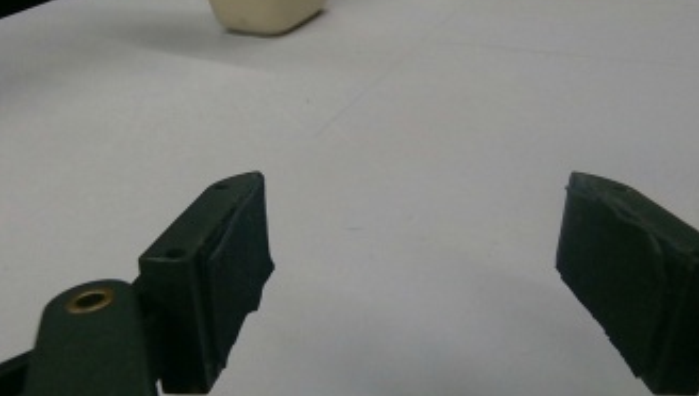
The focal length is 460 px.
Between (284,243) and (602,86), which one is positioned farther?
(602,86)

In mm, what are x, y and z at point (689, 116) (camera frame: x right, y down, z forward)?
(164, -40, 212)

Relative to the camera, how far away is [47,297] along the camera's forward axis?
0.190m

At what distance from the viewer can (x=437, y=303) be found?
0.157 meters

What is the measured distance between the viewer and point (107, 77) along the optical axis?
358 mm

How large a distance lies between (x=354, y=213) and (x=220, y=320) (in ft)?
0.408

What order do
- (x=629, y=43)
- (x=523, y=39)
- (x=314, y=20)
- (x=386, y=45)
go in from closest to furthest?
(x=629, y=43) → (x=523, y=39) → (x=386, y=45) → (x=314, y=20)

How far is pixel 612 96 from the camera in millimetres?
235

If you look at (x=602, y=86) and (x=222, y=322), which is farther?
(x=602, y=86)

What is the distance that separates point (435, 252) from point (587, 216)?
8.9 cm

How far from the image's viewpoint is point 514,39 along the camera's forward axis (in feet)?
1.008

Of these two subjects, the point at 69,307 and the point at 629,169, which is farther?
the point at 629,169

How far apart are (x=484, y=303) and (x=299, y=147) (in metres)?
0.130

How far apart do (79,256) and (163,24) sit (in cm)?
30.8

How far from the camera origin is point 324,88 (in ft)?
0.957

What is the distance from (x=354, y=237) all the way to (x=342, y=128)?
0.084 meters

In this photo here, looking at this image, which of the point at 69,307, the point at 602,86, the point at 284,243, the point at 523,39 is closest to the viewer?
the point at 69,307

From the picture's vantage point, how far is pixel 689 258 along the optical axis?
6.4cm

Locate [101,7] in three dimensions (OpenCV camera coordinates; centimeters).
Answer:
(-27.0, -20.9, 51.7)

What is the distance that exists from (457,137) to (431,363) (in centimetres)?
12.3

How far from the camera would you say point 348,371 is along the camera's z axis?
5.65 inches

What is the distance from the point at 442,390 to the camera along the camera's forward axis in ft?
0.440

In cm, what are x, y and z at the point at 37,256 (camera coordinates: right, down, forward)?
(-13.6, 2.5, 21.0)
